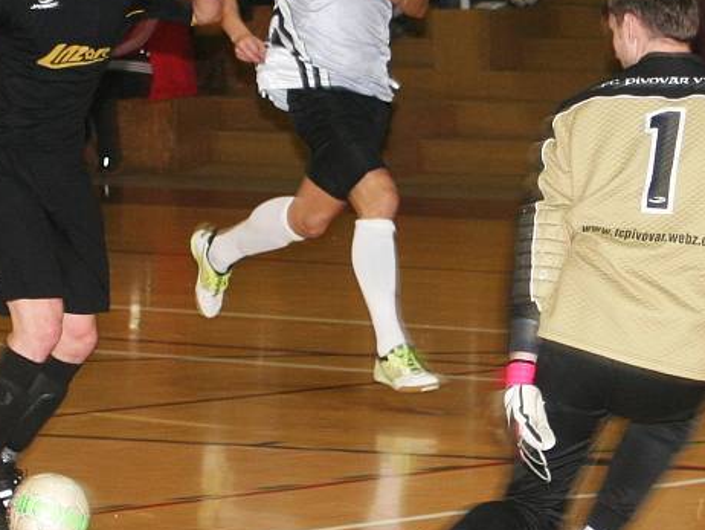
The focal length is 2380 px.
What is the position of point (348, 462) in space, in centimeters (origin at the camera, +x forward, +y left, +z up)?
(787, 1, -65)

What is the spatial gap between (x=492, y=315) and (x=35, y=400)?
5.04 meters

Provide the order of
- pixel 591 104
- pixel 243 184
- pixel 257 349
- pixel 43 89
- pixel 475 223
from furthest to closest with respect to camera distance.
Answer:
pixel 243 184
pixel 475 223
pixel 257 349
pixel 43 89
pixel 591 104

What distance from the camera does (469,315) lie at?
37.9 ft

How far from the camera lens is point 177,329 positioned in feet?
36.7

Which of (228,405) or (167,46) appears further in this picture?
(167,46)

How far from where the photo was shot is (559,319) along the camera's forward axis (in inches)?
216

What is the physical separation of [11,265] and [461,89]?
12.8 metres

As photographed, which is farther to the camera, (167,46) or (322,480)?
(167,46)

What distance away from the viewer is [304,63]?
9614 millimetres

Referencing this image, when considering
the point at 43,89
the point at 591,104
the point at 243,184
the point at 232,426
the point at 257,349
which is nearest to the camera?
the point at 591,104

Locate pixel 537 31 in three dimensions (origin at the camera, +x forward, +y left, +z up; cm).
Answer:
(1961, -153, 193)

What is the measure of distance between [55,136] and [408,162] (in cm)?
1208

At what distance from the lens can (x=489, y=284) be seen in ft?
41.6

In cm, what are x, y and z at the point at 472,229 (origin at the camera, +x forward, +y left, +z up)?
(1516, -76, 22)

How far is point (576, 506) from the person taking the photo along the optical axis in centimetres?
700

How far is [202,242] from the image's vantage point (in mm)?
10754

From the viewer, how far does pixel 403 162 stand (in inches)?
743

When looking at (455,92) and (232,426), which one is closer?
(232,426)

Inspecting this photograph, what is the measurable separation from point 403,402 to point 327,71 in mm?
1415

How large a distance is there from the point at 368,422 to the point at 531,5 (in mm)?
11385

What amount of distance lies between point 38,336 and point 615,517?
183 centimetres

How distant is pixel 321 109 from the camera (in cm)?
956
